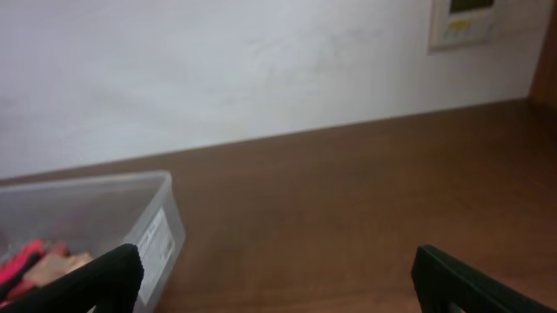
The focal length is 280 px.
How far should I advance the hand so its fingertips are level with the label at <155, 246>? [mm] 163 mm from the fingertips.
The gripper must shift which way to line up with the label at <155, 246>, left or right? I'd say left.
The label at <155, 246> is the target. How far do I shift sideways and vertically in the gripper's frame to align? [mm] You'd move 132 mm to the left and 145 mm down.
